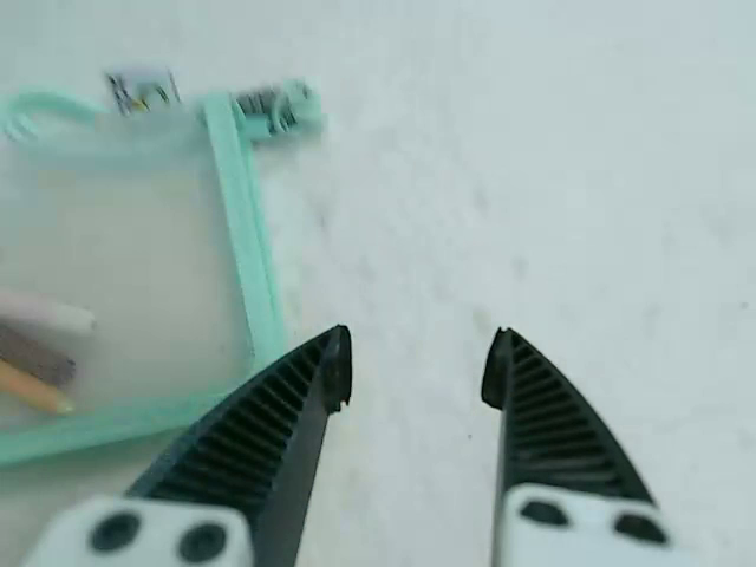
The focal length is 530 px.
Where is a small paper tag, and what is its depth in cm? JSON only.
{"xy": [139, 82], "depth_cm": 25.3}
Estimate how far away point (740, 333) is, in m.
0.208
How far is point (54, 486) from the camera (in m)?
0.212
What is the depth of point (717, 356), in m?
0.206
